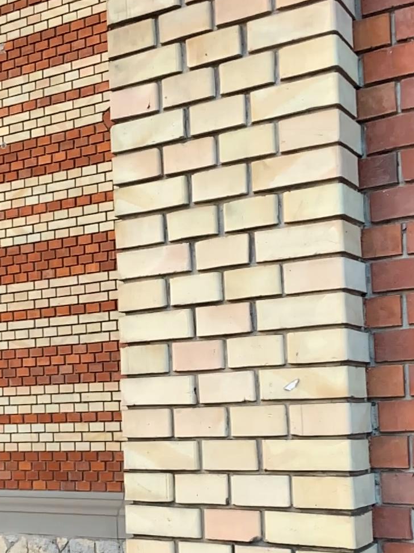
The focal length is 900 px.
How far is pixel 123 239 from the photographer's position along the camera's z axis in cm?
198

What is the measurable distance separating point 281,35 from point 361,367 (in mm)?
672

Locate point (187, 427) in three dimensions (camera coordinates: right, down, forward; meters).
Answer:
(-0.04, 0.31, 1.85)

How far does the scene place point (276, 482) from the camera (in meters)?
1.75

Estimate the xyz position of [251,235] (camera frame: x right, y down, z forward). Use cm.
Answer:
(9, -8, 183)

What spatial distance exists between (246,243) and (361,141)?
0.31 meters

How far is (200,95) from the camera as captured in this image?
1914 millimetres

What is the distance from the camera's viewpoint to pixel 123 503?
1911mm

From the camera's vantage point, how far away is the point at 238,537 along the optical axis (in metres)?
1.77

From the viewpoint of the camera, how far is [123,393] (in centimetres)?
195

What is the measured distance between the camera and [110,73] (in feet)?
6.73

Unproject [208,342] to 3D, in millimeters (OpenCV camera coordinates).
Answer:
(3, 134, 1851)

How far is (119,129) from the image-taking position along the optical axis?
201cm

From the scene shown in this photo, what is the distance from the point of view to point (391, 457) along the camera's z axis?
1.79 m
